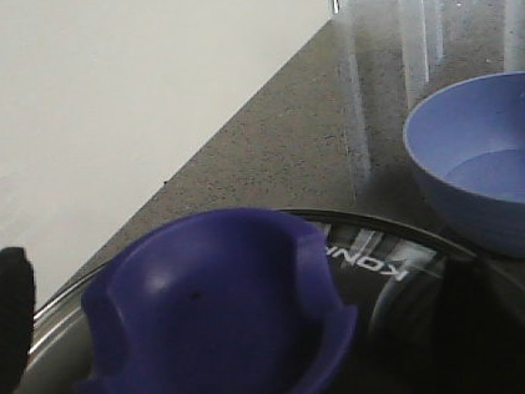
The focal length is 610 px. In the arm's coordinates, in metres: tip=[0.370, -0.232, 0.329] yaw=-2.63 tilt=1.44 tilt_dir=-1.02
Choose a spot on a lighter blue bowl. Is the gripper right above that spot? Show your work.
Lighter blue bowl: at (524, 156)
Spot straight below the gripper: (258, 370)
Error right in the image ≈ 0.169 m
Error up in the image ≈ 0.286 m
Image right, in the arm's axes = (cos(yaw), sin(yaw)) = (cos(-2.63), sin(-2.63)) = (-0.872, -0.490)
Image up, in the arm's axes = (-sin(yaw), cos(yaw)) = (0.490, -0.872)
Move = error right · image right + error up · image up = 0.169 · (-0.872, -0.490) + 0.286 · (0.490, -0.872) = (-0.007, -0.332) m
Goal = tip + move = (0.370, -0.232) + (-0.007, -0.332) = (0.363, -0.564) m
Distance to move = √((-0.007)² + (-0.332)²) = 0.332 m
Lined up (within 0.02 m)? 0.332 ≥ 0.02, so no
